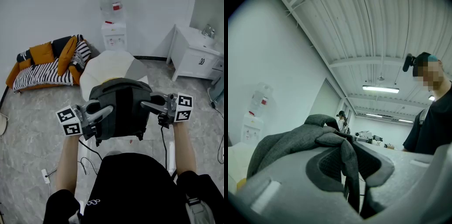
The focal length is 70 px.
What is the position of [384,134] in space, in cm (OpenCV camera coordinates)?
(292.2, 152.5, 365.2)

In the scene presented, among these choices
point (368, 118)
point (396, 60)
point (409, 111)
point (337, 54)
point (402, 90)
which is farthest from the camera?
point (368, 118)

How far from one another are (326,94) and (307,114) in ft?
3.70

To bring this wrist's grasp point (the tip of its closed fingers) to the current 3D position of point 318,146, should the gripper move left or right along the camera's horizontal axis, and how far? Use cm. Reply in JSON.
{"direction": "left", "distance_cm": 5.5}

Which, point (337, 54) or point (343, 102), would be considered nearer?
point (337, 54)

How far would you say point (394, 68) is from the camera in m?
1.20

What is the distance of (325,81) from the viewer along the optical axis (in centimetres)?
228.1

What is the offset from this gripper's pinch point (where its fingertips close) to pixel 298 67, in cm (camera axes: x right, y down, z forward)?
(-95.1, -101.3, 107.2)

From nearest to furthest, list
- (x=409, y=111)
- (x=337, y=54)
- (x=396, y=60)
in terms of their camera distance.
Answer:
(x=396, y=60)
(x=337, y=54)
(x=409, y=111)

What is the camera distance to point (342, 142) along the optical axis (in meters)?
0.10

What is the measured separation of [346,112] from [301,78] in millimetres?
3071

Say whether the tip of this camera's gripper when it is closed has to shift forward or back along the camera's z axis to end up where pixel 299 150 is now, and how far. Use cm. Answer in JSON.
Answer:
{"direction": "back", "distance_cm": 3.4}

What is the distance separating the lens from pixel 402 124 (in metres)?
3.32

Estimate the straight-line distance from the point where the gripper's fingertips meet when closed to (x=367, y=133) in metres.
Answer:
0.20

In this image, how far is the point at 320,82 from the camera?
1.82 m

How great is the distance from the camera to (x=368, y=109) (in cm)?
390.3

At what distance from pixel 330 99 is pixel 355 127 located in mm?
2864

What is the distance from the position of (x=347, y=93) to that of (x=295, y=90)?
231.7cm

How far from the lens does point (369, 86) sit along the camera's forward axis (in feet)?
6.02

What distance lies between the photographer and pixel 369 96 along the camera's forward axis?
9.272 feet

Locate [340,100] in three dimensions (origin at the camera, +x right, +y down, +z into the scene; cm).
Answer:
(0.5, -62.8, 341.5)

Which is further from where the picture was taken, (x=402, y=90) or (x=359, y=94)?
(x=359, y=94)

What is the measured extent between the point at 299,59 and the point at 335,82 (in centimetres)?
153.7

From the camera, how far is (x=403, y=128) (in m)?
3.22

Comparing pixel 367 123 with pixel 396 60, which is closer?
pixel 396 60

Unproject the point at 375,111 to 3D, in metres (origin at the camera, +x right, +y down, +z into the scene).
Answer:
(2.154, -0.036, 3.704)

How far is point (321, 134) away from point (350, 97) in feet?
10.66
